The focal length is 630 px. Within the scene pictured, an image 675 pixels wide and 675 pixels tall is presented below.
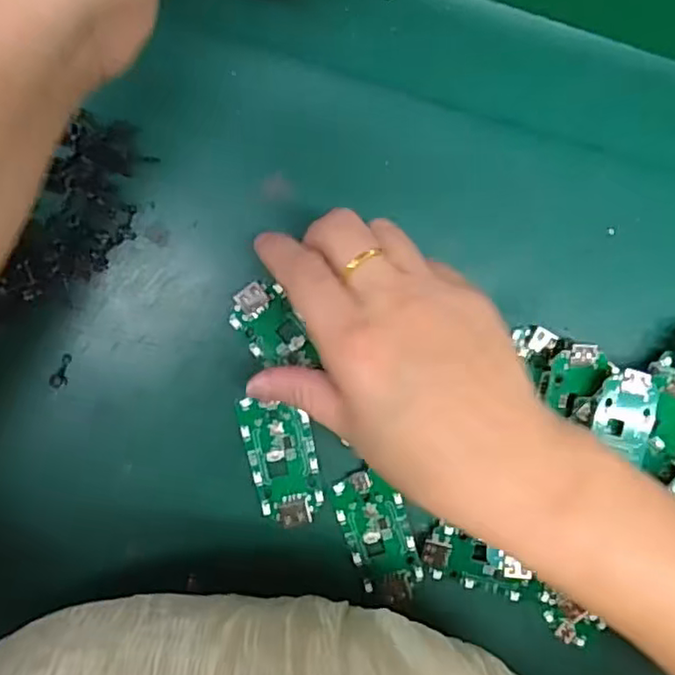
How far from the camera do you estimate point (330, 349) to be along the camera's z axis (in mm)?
217

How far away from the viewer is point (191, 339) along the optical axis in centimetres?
28.4

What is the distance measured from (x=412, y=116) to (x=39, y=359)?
0.651ft

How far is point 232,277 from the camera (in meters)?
0.286

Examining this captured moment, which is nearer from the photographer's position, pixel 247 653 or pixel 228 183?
pixel 247 653

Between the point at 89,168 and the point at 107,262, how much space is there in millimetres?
40

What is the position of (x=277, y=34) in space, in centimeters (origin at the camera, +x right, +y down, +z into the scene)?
(-2.6, -13.3, 27.6)

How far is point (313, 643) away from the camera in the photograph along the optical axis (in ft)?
0.638

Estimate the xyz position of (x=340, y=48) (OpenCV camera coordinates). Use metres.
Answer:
(0.001, -0.129, 0.280)

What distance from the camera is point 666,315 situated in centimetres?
30.6

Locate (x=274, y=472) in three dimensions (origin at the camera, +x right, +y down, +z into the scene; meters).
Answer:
(-0.029, 0.062, 0.291)

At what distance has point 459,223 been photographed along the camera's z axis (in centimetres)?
29.4

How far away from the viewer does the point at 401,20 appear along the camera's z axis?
0.925ft

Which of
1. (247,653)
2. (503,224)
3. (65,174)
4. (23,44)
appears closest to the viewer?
(23,44)

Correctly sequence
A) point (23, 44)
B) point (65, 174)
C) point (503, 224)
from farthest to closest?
point (503, 224)
point (65, 174)
point (23, 44)

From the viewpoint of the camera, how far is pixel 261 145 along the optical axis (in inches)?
11.07

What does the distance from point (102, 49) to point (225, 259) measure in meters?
0.113

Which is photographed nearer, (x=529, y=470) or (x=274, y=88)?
(x=529, y=470)

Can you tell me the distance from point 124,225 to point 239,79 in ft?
0.269

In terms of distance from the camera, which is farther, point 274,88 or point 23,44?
point 274,88

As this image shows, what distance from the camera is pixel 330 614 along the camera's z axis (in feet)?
0.713

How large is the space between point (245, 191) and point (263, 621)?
0.178m
